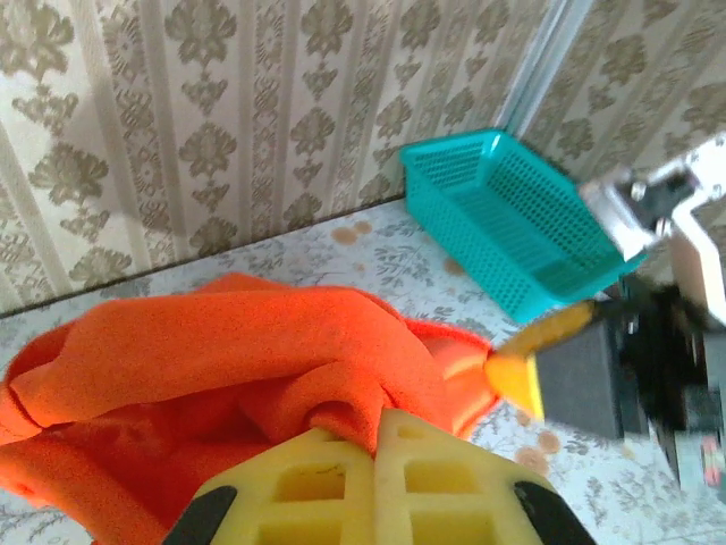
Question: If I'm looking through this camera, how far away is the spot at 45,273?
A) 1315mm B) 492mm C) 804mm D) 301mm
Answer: B) 492mm

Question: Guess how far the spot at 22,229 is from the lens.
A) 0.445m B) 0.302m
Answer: A) 0.445m

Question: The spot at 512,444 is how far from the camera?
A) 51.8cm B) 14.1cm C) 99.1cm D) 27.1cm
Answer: A) 51.8cm

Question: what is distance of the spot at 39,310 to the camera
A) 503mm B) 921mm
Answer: A) 503mm

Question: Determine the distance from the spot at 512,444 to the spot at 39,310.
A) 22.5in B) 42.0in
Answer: A) 22.5in

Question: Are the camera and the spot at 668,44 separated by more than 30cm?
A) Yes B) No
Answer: A) Yes

